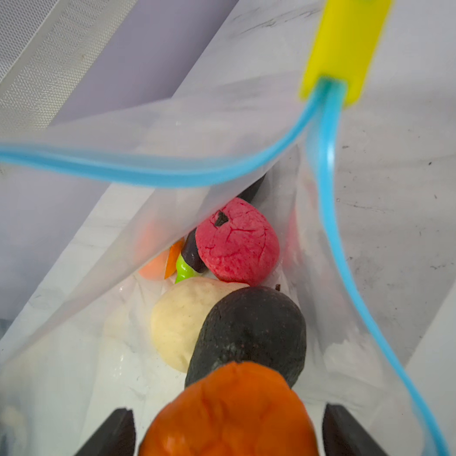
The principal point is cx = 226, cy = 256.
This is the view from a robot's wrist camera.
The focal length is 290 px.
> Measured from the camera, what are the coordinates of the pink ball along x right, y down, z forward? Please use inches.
(0.4, -0.4, 9.1)
